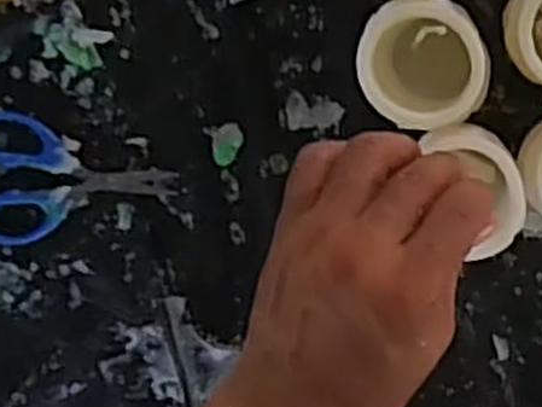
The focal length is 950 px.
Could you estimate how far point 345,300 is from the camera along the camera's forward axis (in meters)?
0.366

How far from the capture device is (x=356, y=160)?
402 millimetres

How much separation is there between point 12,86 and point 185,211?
0.123 metres

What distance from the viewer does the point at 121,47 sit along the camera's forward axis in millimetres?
580

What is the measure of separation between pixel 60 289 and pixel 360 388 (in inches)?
11.04

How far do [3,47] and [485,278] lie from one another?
31.1 centimetres

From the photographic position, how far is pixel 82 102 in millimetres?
588

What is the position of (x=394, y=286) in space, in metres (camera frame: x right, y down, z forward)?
(0.047, 0.032, 0.362)

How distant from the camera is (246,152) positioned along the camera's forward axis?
0.573 meters

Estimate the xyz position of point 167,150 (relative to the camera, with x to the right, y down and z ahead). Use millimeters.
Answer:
(-59, -31, 583)

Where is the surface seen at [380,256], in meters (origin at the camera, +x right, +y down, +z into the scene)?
(0.042, 0.021, 0.366)

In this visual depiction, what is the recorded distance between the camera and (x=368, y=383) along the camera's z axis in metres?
0.377

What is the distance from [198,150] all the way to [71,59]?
0.289ft

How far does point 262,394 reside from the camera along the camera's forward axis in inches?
15.16

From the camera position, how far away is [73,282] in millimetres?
607

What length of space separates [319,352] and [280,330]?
0.020 m

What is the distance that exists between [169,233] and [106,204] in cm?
4.0

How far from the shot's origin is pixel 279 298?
1.296ft
